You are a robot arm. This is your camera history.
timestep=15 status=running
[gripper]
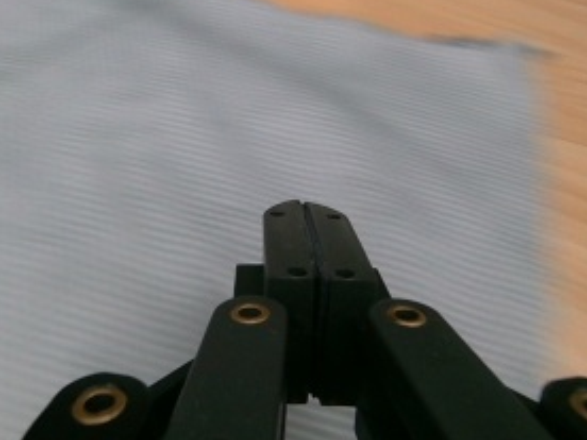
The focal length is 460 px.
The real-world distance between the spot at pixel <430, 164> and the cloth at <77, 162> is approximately 118 mm.
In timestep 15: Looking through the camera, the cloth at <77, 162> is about 144 mm away.
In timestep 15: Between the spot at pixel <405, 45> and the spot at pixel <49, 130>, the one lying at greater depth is the spot at pixel <405, 45>.
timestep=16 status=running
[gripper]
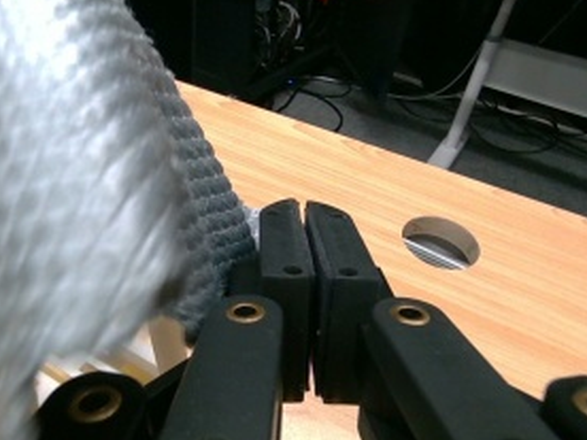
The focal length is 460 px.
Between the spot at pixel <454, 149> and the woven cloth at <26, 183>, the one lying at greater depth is the spot at pixel <454, 149>.
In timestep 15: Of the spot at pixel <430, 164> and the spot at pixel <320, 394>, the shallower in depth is the spot at pixel <320, 394>.
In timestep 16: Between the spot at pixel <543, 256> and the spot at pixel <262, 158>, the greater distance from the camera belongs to the spot at pixel <262, 158>.
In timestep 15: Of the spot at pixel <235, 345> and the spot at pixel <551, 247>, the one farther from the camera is the spot at pixel <551, 247>.
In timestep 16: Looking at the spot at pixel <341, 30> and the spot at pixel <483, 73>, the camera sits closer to the spot at pixel <483, 73>.
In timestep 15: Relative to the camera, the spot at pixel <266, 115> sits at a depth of 166 mm.
